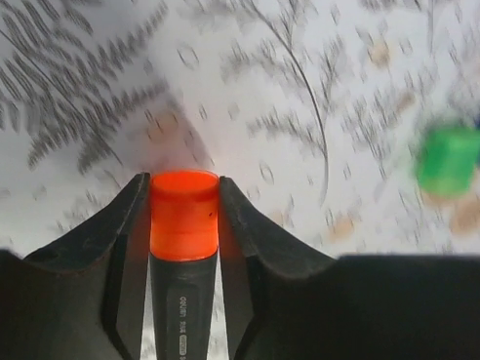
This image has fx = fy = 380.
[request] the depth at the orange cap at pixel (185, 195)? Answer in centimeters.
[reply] Approximately 13.5 centimeters.
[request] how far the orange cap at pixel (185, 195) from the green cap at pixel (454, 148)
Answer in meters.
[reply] Approximately 0.138 meters.
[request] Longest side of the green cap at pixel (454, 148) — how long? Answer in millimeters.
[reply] Approximately 35 millimeters.
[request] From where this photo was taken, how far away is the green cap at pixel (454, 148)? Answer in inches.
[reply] Approximately 7.2 inches.
